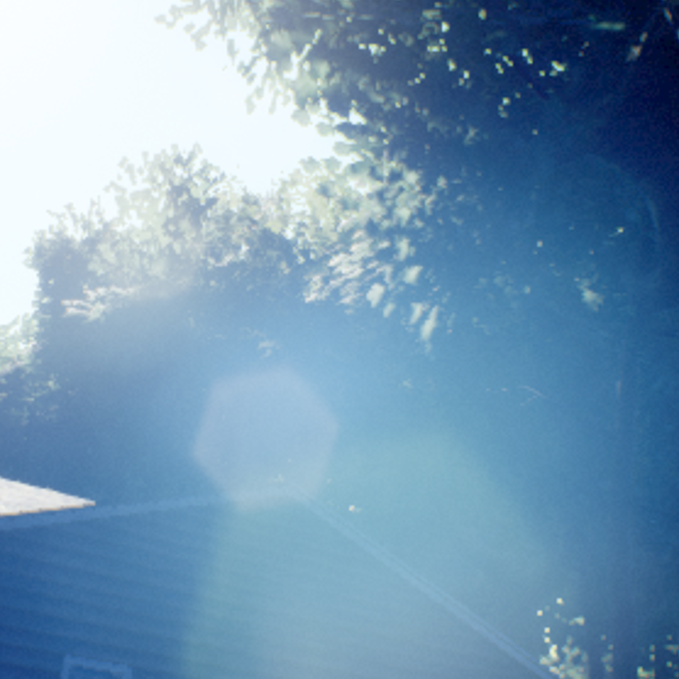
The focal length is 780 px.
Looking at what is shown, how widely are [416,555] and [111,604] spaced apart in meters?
22.6

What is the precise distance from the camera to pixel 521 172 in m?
15.7

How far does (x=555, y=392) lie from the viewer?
23.3m

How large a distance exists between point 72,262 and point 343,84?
18.4m

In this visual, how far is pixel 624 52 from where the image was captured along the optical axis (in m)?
15.4

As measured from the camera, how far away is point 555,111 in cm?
1577

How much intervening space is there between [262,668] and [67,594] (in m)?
3.41

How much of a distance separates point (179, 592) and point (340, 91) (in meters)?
11.1

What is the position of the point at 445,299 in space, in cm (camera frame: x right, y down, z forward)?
(178, -74, 1496)

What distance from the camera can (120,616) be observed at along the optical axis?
11.2 meters

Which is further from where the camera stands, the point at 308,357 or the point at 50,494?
the point at 308,357

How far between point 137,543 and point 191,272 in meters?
18.8

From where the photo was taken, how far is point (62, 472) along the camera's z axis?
24.3m

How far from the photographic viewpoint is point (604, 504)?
62.2ft

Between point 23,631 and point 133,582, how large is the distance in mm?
1756

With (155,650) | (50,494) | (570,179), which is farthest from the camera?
(570,179)

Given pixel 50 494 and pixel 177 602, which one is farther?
pixel 50 494

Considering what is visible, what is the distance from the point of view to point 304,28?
16998 mm

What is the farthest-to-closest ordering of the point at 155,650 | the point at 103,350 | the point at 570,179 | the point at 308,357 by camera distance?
the point at 308,357 → the point at 103,350 → the point at 570,179 → the point at 155,650

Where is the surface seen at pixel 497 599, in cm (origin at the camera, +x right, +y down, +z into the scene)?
(532, 944, 2996)

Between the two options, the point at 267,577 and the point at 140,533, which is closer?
the point at 140,533

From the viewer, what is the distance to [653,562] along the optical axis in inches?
1002

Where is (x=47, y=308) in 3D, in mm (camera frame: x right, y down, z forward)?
(-12226, -1241, 30693)
